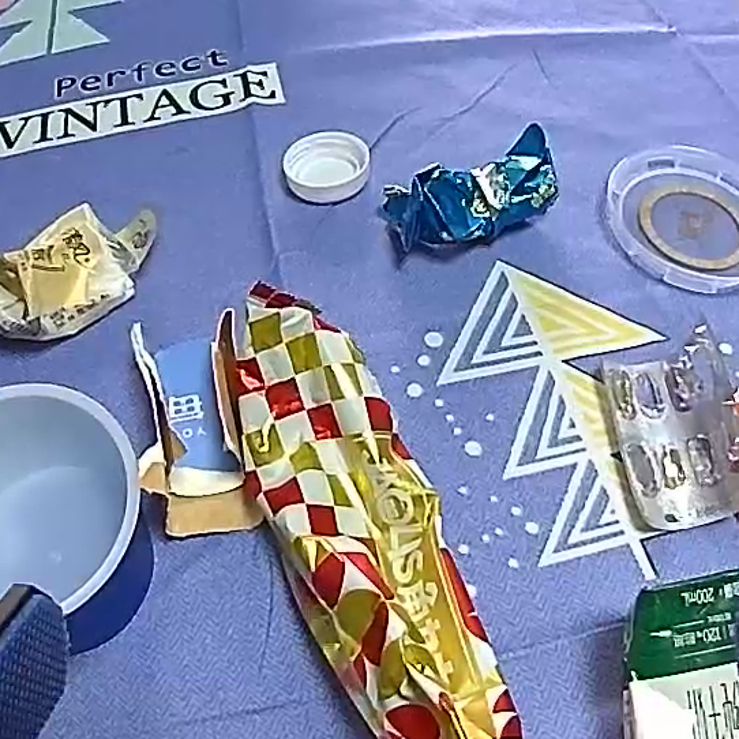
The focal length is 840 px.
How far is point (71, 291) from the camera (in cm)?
33.9
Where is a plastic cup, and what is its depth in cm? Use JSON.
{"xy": [17, 506], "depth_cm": 28.2}
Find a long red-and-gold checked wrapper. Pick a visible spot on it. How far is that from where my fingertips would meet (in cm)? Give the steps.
Where the fingertips would meet: at (399, 566), depth ≈ 13.1 cm
Long red-and-gold checked wrapper: at (389, 567), depth ≈ 26.2 cm
Forward = object depth - fingertip depth = 26.2 - 13.1 = 13.1 cm
Right of the fingertips ≈ -0.3 cm
Down from the fingertips ≈ 3.5 cm
Distance = √(forward² + right² + down²) = √(13.1² + (-0.3)² + 3.5²) = 13.6 cm
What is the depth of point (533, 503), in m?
0.30
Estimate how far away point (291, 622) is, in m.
0.27
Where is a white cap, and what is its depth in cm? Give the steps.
Pixel: (327, 165)
Opposite edges: (280, 168), (370, 168)
Apparent span = 370 - 280 = 90 px
Physical span ≈ 4.3 cm
Depth = focal length × physical span / apparent span = 840 × 4.3 / 90 = 40.1 cm
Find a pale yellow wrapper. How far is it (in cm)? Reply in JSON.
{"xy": [55, 272], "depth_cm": 33.2}
